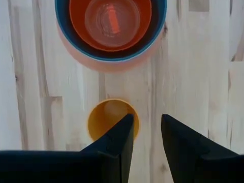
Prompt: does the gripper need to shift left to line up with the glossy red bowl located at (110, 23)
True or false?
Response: true

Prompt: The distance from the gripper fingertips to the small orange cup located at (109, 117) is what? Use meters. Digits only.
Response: 0.239

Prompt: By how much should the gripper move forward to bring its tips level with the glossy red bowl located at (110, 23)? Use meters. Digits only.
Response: 0.251

